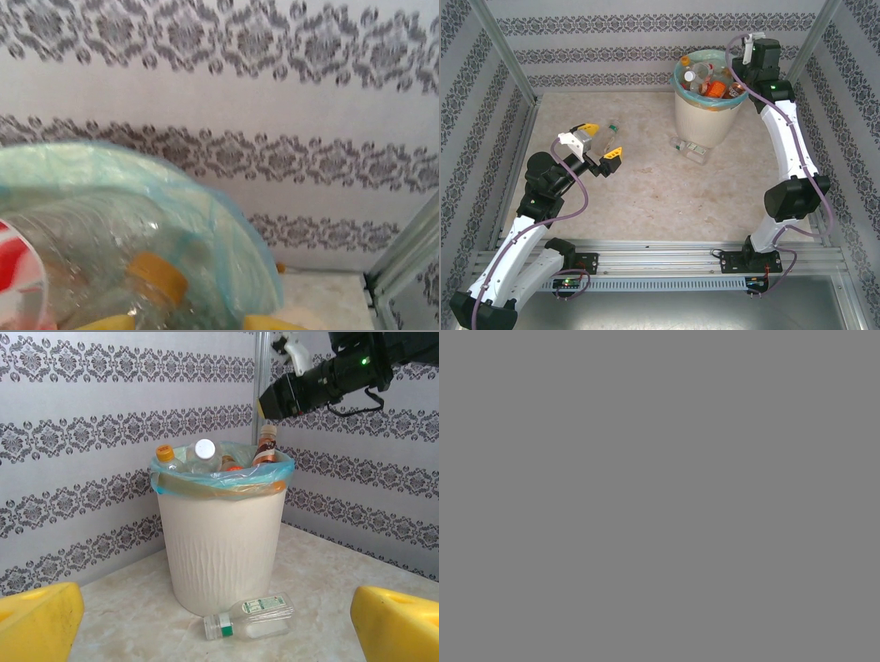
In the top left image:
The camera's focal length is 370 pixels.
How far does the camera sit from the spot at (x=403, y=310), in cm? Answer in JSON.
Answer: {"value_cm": 55.6}
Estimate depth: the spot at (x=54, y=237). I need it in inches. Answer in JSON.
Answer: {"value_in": 8.2}
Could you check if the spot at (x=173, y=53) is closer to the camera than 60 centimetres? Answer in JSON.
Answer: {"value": true}
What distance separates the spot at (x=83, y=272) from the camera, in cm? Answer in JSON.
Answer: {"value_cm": 21.7}
